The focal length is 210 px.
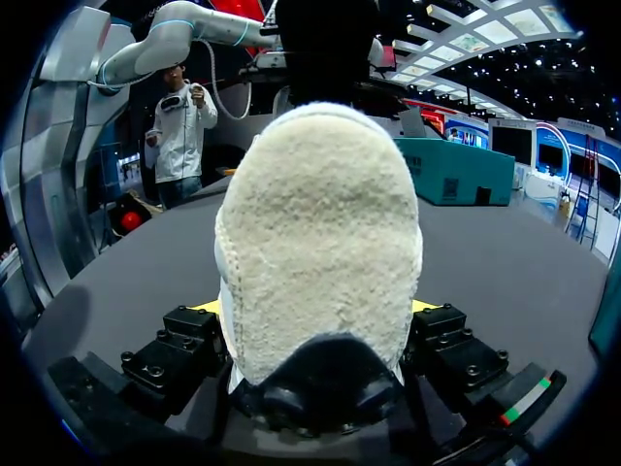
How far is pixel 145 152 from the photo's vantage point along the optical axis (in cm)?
236.2

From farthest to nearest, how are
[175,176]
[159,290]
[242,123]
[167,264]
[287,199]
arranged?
[242,123] → [175,176] → [167,264] → [159,290] → [287,199]

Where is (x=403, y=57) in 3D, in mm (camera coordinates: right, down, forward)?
(2356, -4419, 3775)

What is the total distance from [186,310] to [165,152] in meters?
1.556

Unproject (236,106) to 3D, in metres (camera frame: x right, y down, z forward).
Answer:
(-1.009, -1.507, 2.204)

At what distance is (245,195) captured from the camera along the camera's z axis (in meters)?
0.055

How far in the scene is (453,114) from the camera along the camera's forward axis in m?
4.492

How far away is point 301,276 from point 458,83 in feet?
24.058

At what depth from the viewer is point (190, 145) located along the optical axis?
1.195m

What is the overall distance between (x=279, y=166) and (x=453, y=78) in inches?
274.12

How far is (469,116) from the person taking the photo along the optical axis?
14.047ft

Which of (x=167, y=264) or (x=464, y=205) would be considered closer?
(x=167, y=264)

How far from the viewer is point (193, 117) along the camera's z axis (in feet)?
3.773

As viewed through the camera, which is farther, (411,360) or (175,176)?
(175,176)

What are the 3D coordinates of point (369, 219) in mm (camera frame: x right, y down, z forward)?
(15, -1, 55)

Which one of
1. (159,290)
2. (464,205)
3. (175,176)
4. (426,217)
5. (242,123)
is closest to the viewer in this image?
(159,290)

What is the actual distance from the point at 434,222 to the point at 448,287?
0.170 metres

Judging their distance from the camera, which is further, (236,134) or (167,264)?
(236,134)

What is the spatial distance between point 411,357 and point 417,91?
6.471m

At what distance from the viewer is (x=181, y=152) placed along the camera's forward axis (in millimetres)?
1170

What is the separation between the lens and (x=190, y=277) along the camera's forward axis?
17.9cm

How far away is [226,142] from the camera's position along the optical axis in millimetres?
2319

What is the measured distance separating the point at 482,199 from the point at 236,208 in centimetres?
53.9
